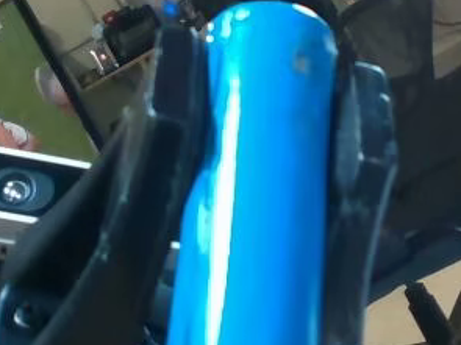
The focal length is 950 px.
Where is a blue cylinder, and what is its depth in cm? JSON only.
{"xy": [249, 225], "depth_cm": 10.8}
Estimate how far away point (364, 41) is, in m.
2.42
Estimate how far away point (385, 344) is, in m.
2.80
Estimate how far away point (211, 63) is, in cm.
12.5
